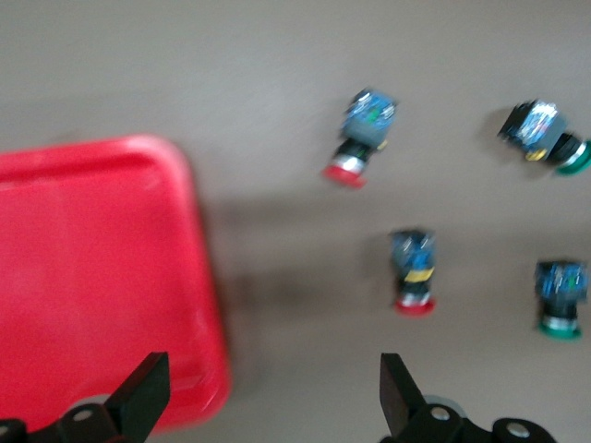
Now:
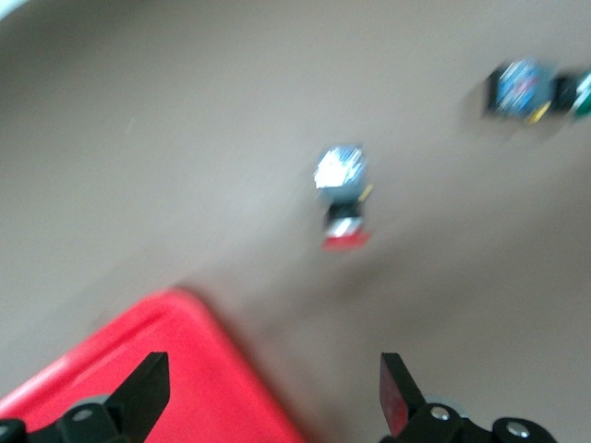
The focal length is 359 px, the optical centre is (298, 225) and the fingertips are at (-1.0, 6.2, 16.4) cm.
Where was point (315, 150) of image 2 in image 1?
[357, 87]
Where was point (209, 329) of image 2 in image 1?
[184, 196]
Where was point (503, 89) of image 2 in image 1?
[530, 119]
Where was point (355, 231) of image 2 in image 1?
[357, 173]
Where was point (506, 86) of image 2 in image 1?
[533, 118]
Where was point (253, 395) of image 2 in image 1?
[198, 275]
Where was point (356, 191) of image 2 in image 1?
[377, 139]
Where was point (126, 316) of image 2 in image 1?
[103, 144]
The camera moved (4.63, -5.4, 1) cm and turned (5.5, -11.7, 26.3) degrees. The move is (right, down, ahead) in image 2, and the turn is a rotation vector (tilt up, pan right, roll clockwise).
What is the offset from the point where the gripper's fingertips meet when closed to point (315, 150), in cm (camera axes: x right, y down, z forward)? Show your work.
Match in image 1: (357, 87)
Lens distortion: small
With the camera's turn undone = (357, 87) rotated by (-5.5, 11.7, -26.3) degrees = (368, 92)
Shift in y = 92 - 150 = -58 px
Pixels from centre = 92 - 225 = -133 px
Depth = (focal length * move down - pixels from centre * move ahead) / shift = (359 * (-5.4) - (-133) * 1) / (-58) = (-1938.6 - (-133)) / (-58) = -1805.6 / (-58) = 31.1 cm
Right of the camera = (x - centre x) * depth / focal length = (315 - 298) * 31.1 / 359 = 1.5 cm
Down from the camera = (y - centre y) * depth / focal length = (150 - 225) * 31.1 / 359 = -6.5 cm
Offset = (right, down, depth) - fingertips = (1.5, -6.5, 31.1) - (-1.0, 6.2, 16.4) = (2.5, -12.7, 14.7) cm
Would closing now pinch that exact spot? no
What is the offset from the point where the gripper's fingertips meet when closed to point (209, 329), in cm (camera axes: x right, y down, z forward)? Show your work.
Match in image 1: (184, 196)
Lens distortion: small
With the camera's turn undone = (184, 196) rotated by (-5.5, 11.7, -26.3) degrees = (265, 265)
Shift in y = 265 - 329 = -64 px
Pixels from centre = 265 - 225 = 40 px
Depth = (focal length * move down - pixels from centre * move ahead) / shift = (359 * (-5.4) - 40 * 1) / (-64) = (-1938.6 - 40) / (-64) = -1978.6 / (-64) = 30.9 cm
Right of the camera = (x - centre x) * depth / focal length = (209 - 298) * 30.9 / 359 = -7.7 cm
Down from the camera = (y - centre y) * depth / focal length = (329 - 225) * 30.9 / 359 = 9.0 cm
Offset = (right, down, depth) - fingertips = (-7.7, 9.0, 30.9) - (-1.0, 6.2, 16.4) = (-6.7, 2.8, 14.5) cm
Would closing now pinch that exact spot? no
